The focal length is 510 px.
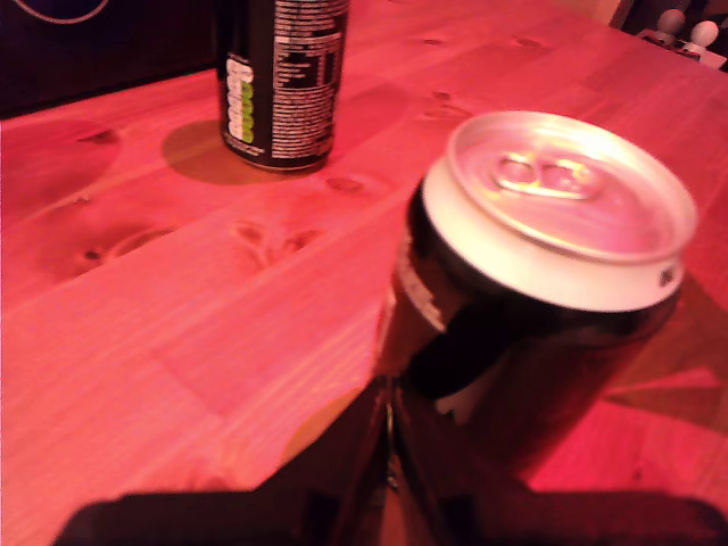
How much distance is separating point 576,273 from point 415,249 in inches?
1.34

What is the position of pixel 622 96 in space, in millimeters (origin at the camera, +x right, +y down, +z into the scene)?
(219, -160, 452)

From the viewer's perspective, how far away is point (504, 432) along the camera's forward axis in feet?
0.40

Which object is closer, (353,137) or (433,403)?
(433,403)

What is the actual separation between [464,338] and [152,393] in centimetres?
12.6

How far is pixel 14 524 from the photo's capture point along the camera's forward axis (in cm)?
14.8

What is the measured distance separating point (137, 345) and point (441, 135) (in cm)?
24.1

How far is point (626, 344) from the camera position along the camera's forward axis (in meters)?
0.10

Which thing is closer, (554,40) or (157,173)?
(157,173)

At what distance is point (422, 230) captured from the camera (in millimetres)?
112

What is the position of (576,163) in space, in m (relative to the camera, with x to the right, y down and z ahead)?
(0.047, -0.027, 0.118)

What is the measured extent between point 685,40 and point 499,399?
2062 millimetres

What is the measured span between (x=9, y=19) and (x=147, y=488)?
24.5 centimetres

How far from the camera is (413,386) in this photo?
130mm

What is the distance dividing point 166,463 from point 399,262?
10.7cm

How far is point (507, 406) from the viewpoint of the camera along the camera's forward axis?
11.5cm

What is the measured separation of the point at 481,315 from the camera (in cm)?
10.5

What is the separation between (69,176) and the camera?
259 millimetres

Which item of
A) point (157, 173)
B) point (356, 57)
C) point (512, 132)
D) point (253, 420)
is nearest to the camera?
point (512, 132)

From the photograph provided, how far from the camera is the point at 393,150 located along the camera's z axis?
32.8cm

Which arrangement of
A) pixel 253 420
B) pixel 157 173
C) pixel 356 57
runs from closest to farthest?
pixel 253 420
pixel 157 173
pixel 356 57

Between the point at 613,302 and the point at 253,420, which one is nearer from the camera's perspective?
the point at 613,302

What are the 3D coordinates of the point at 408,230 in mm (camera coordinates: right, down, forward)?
(9, -11, 119)
